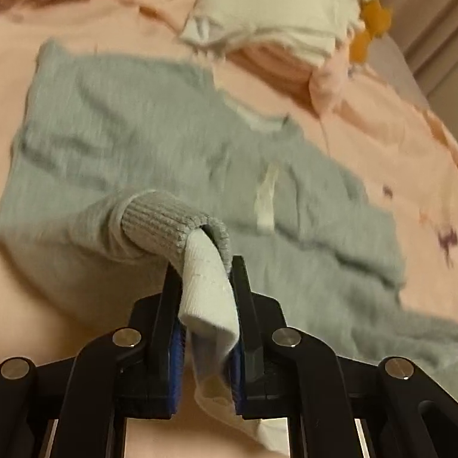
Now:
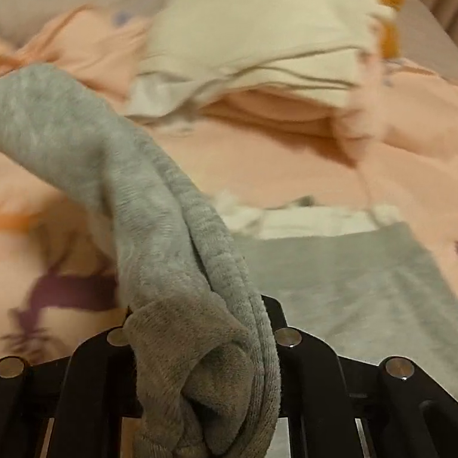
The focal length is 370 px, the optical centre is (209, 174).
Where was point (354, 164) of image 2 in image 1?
[318, 116]
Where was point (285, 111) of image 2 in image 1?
[279, 68]
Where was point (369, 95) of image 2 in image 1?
[337, 67]
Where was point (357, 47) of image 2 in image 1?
[336, 36]
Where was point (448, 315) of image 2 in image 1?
[373, 215]
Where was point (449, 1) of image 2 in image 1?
[422, 50]
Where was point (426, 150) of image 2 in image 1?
[371, 131]
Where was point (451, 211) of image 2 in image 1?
[383, 171]
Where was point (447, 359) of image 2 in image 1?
[372, 238]
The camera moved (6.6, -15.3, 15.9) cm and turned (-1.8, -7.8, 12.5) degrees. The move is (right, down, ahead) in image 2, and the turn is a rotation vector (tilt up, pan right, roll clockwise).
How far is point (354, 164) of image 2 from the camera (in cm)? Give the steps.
Same point in image 1: (318, 116)
Lens distortion: too large to triangulate
Depth ~ 42.3 cm
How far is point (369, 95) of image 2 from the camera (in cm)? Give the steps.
Same point in image 1: (337, 67)
Lens distortion: too large to triangulate
Depth ~ 34.9 cm
